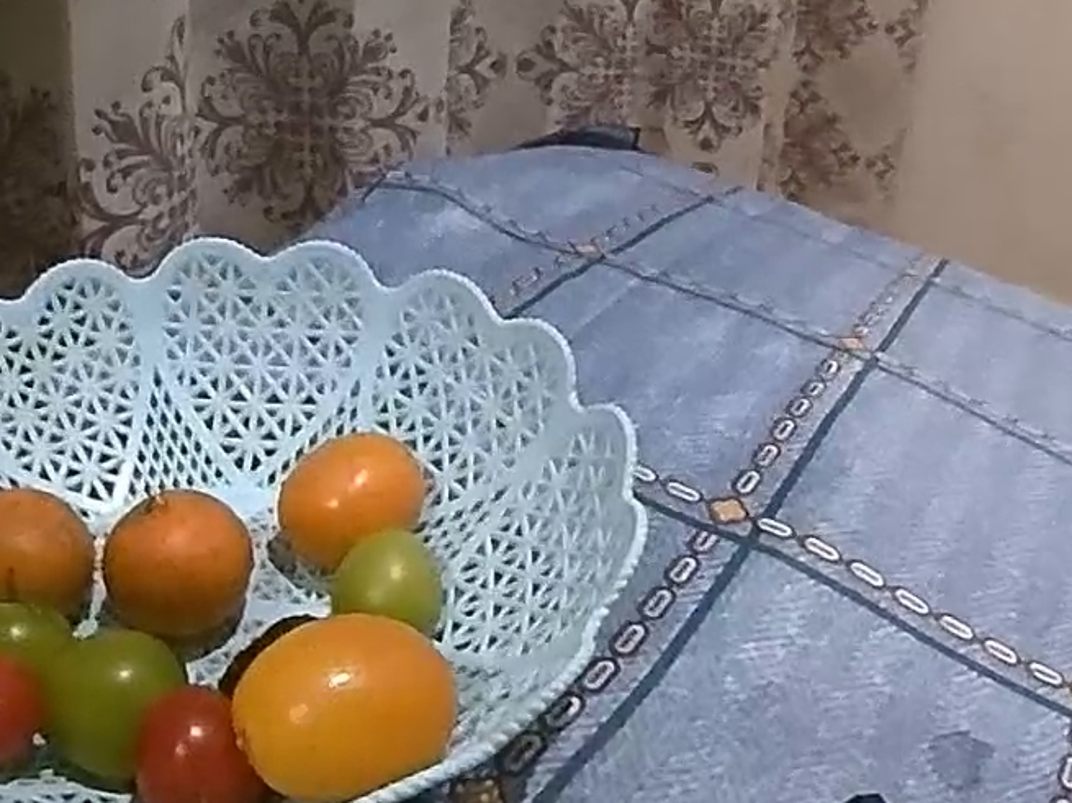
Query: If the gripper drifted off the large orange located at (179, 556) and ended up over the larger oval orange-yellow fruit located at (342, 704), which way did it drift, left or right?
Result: Right
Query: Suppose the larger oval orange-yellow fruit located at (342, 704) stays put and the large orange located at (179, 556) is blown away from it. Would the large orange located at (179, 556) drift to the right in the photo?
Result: No
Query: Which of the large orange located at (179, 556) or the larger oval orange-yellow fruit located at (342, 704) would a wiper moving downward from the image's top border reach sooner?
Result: The large orange
